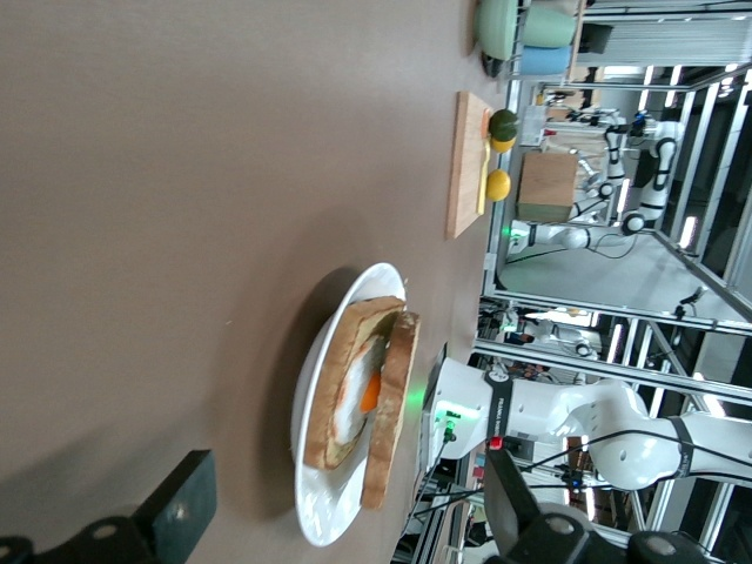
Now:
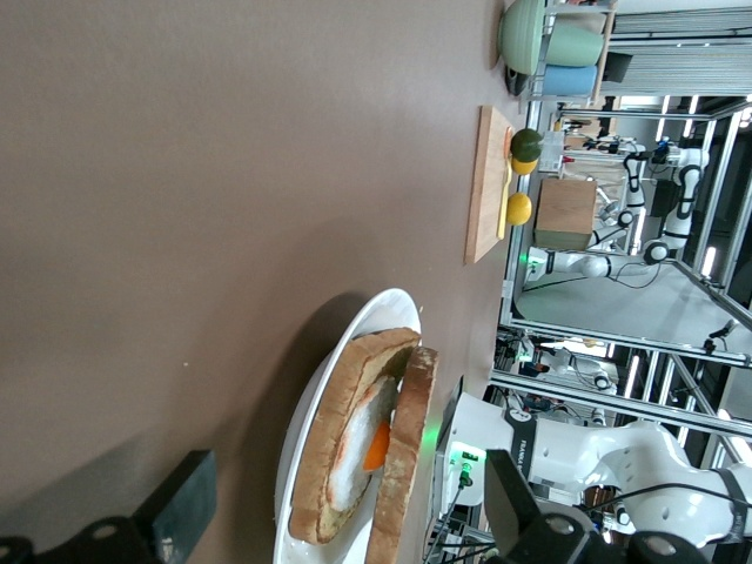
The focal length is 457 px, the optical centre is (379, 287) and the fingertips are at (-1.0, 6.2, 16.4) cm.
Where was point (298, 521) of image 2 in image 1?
[310, 451]
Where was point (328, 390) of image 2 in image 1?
[331, 346]
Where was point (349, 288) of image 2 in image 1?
[344, 263]
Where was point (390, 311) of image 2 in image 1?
[379, 282]
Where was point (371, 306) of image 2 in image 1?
[363, 278]
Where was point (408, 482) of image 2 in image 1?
[396, 417]
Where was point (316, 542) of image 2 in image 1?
[324, 468]
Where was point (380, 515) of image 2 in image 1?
[374, 444]
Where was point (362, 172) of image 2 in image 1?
[353, 163]
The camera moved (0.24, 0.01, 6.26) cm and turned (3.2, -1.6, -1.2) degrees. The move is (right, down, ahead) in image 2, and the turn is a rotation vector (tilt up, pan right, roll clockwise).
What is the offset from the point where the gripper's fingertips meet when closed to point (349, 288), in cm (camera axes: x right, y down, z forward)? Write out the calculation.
Match in image 1: (344, 263)
Lens distortion: small
With the camera's turn undone = (344, 263) rotated by (-3.2, 1.6, 1.2) degrees = (357, 288)
Parallax in x = 357 - 349 = 8 px, too small to triangulate
Depth ~ 31.8 cm
Right of the camera = (x - centre x) * depth / focal length = (349 - 379) * 31.8 / 457 = -2.1 cm
Down from the camera = (y - centre y) * depth / focal length = (288 - 287) * 31.8 / 457 = 0.1 cm
Offset = (right, down, depth) - fingertips = (-2.1, 0.1, 31.8) - (-1.0, 6.2, 16.4) = (-1.1, -6.1, 15.4) cm
Would closing now pinch that exact spot? no
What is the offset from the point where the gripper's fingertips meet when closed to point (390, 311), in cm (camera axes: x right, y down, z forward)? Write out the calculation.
Match in image 1: (379, 282)
Lens distortion: small
With the camera's turn undone = (379, 282) rotated by (-3.2, 1.6, 1.2) degrees = (392, 308)
Parallax in y = 308 - 311 = -3 px, too small to triangulate
Depth ~ 31.2 cm
Right of the camera = (x - centre x) * depth / focal length = (390 - 379) * 31.2 / 457 = 0.8 cm
Down from the camera = (y - centre y) * depth / focal length = (311 - 287) * 31.2 / 457 = 1.6 cm
Offset = (right, down, depth) - fingertips = (0.8, 1.6, 31.2) - (-1.0, 6.2, 16.4) = (1.8, -4.6, 14.8) cm
Would closing now pinch that exact spot? no
